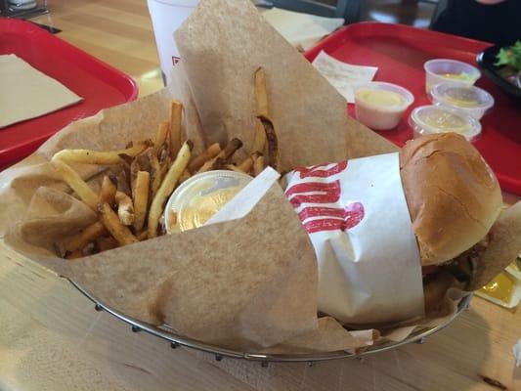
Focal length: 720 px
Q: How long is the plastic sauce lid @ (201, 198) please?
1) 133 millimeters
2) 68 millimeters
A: 2)
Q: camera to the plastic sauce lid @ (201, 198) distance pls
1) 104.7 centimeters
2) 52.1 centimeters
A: 2)
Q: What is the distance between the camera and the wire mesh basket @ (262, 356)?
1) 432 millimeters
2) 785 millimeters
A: 1)
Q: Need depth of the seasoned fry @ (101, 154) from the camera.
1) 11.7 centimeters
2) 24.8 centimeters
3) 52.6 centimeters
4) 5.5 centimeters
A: 3)
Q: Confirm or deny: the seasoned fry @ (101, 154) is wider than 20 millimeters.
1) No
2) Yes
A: 1)
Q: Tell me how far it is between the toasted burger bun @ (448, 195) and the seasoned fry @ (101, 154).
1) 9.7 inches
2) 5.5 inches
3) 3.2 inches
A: 1)
